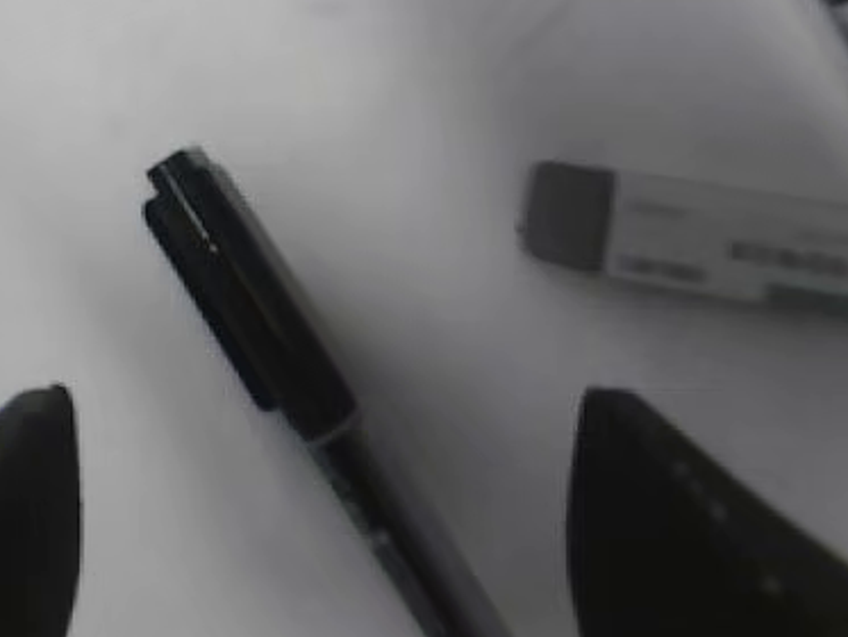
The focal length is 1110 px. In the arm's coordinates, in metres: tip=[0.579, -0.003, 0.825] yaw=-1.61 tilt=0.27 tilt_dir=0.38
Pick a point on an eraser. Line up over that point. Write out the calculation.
Eraser: at (630, 228)
Where the gripper would land: (356, 348)
Error right in the picture: about 0.040 m
Error up in the picture: about 0.022 m
Picture right, in the arm's axes = (cos(yaw), sin(yaw)) = (cos(-1.61), sin(-1.61)) = (-0.039, -0.999)
Picture up, in the arm's axes = (-sin(yaw), cos(yaw)) = (0.999, -0.039)
Move = error right * picture right + error up * picture up = 0.040 * (-0.039, -0.999) + 0.022 * (0.999, -0.039) = (0.020, -0.041) m
New position = tip + move = (0.579, -0.003) + (0.020, -0.041) = (0.599, -0.044) m
Distance to move = sqrt(0.020^2 + (-0.041)^2) = 0.046 m
Lined up to begin with (within 0.02 m)? 0.046 >= 0.02, so no
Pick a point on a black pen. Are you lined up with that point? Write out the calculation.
Black pen: at (221, 255)
Where the gripper would land: (356, 348)
Error right in the picture: about -0.021 m
Error up in the picture: about 0.016 m
Picture right, in the arm's axes = (cos(yaw), sin(yaw)) = (cos(-1.61), sin(-1.61)) = (-0.039, -0.999)
Picture up, in the arm's axes = (-sin(yaw), cos(yaw)) = (0.999, -0.039)
Move = error right * picture right + error up * picture up = -0.021 * (-0.039, -0.999) + 0.016 * (0.999, -0.039) = (0.017, 0.020) m
New position = tip + move = (0.579, -0.003) + (0.017, 0.020) = (0.596, 0.017) m
Distance to move = sqrt(0.017^2 + 0.020^2) = 0.026 m
Lined up (within 0.02 m)? 0.026 >= 0.02, so no
